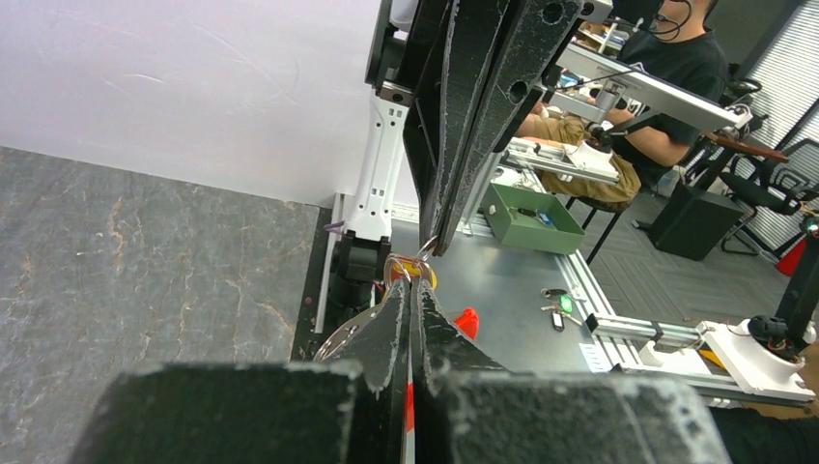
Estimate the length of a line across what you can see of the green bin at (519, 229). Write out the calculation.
Real span ≈ 23.5 cm
Opposite edges: (483, 211), (582, 229)
Span in pixels = √((582 - 483)² + (229 - 211)²) = 101 px
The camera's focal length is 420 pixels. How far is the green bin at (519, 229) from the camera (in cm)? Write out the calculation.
Distance = focal length · real span / span in pixels = 420 · 23.5 / 101 = 97.7 cm
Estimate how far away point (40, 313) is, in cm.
51.7
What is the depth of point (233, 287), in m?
0.64
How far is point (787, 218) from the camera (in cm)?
351.0
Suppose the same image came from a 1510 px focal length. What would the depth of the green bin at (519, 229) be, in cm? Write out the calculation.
Distance = focal length · real span / span in pixels = 1510 · 23.5 / 101 = 351.3 cm
